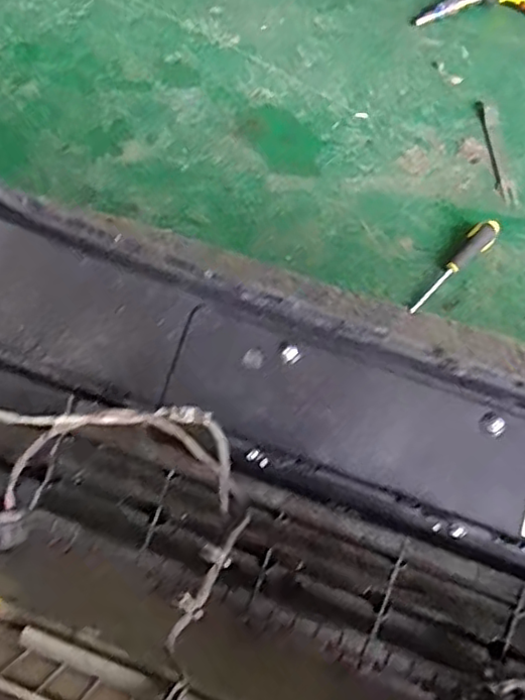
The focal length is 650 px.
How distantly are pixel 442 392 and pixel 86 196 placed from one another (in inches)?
25.26

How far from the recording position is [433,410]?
0.689m

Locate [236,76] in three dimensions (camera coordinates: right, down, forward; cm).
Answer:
(-4.7, -49.3, 116.1)

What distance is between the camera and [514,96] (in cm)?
115.9

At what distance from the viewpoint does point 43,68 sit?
116.4cm

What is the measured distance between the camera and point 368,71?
1.172 m

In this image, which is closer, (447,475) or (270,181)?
(447,475)

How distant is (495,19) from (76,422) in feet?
3.724

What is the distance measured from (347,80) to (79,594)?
94.7cm

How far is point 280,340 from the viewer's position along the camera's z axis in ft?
2.347

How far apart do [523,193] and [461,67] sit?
0.320 metres

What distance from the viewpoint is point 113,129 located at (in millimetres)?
1089

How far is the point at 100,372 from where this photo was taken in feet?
2.408

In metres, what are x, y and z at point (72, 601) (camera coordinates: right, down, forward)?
(-0.185, 0.244, 0.646)

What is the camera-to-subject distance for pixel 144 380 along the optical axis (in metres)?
0.729

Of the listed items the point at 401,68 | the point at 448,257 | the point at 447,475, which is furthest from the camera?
the point at 401,68

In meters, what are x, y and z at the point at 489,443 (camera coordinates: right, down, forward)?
(0.235, 0.097, 0.672)

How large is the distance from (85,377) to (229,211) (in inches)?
15.66

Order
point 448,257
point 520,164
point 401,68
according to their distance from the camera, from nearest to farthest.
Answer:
point 448,257 → point 520,164 → point 401,68

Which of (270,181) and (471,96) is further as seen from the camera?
(471,96)

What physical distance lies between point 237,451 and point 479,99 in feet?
2.702

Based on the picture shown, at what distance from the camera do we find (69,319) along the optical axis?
736mm

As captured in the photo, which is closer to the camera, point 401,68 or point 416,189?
point 416,189
